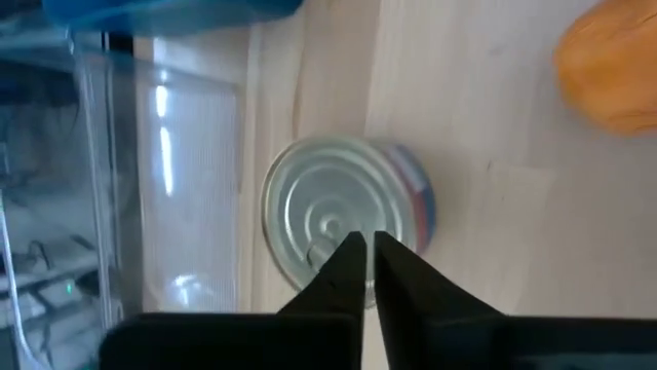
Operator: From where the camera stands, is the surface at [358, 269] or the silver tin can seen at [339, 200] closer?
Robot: The surface at [358, 269].
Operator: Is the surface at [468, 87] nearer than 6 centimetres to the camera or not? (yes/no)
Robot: No.
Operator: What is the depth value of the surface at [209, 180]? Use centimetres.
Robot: Approx. 24.9 centimetres.
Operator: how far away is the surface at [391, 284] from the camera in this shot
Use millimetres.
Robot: Approx. 76 millimetres.
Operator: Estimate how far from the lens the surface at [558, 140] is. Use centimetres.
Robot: Approx. 13.5 centimetres.
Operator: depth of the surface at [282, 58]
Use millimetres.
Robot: Approx. 199 millimetres.
